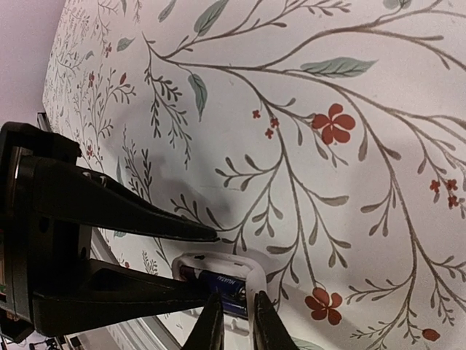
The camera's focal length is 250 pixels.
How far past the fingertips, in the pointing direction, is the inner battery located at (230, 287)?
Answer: 0.008 m in the pointing direction.
